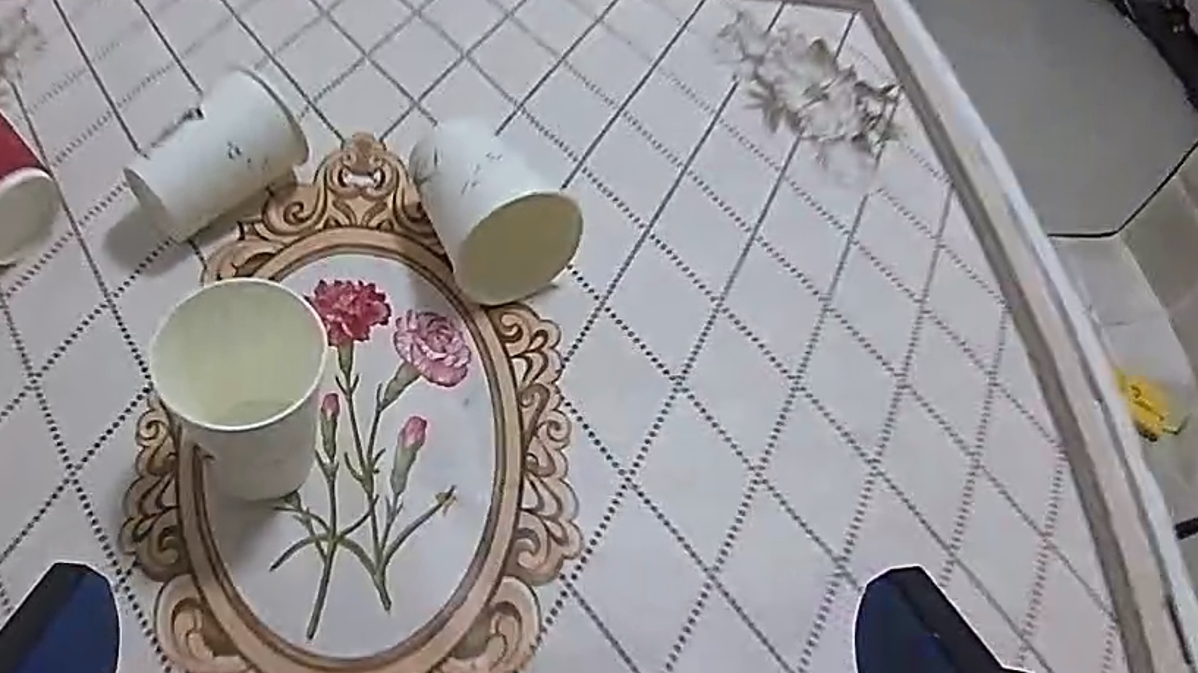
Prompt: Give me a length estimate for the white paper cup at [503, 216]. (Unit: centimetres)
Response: 10.1 cm

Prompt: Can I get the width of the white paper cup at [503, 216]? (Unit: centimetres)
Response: 6.4 cm

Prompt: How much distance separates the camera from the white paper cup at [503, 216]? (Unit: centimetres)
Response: 43.5 cm

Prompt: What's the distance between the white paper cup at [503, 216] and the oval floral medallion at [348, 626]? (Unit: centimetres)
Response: 20.4 cm

